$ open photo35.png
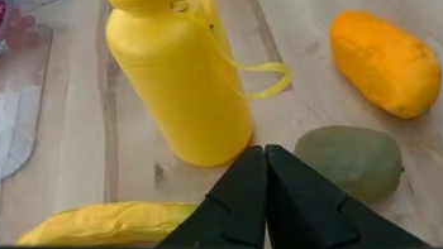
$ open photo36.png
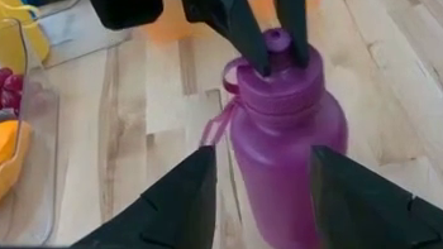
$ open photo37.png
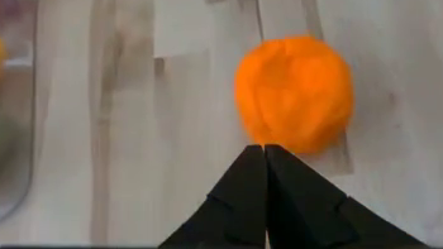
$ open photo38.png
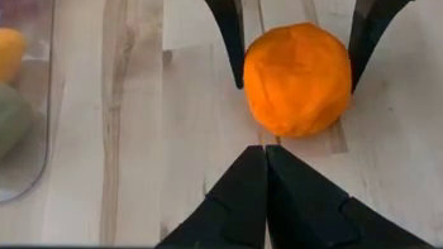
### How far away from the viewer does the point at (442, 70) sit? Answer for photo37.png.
10.6 inches.

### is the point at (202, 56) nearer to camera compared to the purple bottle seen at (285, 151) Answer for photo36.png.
No.

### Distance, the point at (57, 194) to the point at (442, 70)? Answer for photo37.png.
11.0 inches.

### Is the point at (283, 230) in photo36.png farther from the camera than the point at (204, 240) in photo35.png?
Yes.

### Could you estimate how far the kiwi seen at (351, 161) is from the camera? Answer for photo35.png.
10.1 inches.

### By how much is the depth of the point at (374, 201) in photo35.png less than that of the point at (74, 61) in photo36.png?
11.4 inches.

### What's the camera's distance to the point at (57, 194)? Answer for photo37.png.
11.6 inches.

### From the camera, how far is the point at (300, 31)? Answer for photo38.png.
10.1 inches.

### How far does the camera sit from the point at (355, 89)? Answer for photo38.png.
11.5 inches.

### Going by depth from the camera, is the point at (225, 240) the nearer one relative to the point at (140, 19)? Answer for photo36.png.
No.

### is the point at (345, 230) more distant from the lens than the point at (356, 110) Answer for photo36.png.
No.

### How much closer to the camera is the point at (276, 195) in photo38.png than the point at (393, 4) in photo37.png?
8.3 inches.

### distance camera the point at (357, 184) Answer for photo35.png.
10.1 inches.

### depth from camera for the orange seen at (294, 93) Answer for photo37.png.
9.0 inches.

